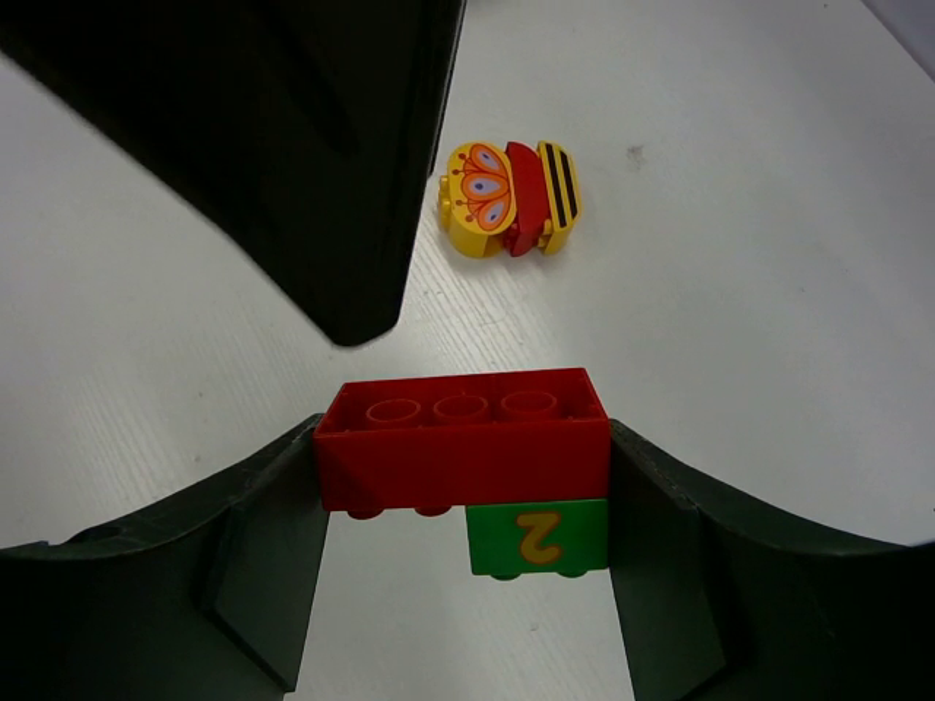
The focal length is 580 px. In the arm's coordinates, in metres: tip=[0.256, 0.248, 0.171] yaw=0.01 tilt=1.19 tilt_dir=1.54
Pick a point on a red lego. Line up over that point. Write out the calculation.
Red lego: at (430, 446)
Spot straight below the gripper: (462, 428)
Error right in the image ≈ -0.009 m
Error up in the image ≈ -0.009 m
Image right, in the arm's axes = (cos(yaw), sin(yaw)) = (cos(0.01), sin(0.01)) = (1.000, 0.010)
Image up, in the arm's axes = (-sin(yaw), cos(yaw)) = (-0.010, 1.000)
Move = error right × image right + error up × image up = -0.009 × (1.000, 0.010) + (-0.009) × (-0.010, 1.000) = (-0.009, -0.009) m
Goal = tip + move = (0.256, 0.248) + (-0.009, -0.009) = (0.247, 0.239) m
Length of the move = √((-0.009)² + (-0.009)²) = 0.013 m
Lined up before moving (within 0.02 m)? 0.013 < 0.02, so yes
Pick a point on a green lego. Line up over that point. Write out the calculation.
Green lego: at (547, 536)
Spot straight below the gripper: (462, 428)
Error right in the image ≈ 0.018 m
Error up in the image ≈ -0.026 m
Image right, in the arm's axes = (cos(yaw), sin(yaw)) = (cos(0.01), sin(0.01)) = (1.000, 0.010)
Image up, in the arm's axes = (-sin(yaw), cos(yaw)) = (-0.010, 1.000)
Move = error right × image right + error up × image up = 0.018 × (1.000, 0.010) + (-0.026) × (-0.010, 1.000) = (0.018, -0.026) m
Goal = tip + move = (0.256, 0.248) + (0.018, -0.026) = (0.274, 0.222) m
Length of the move = √(0.018² + (-0.026)²) = 0.032 m
Lined up before moving (within 0.02 m)? 0.032 ≥ 0.02, so no
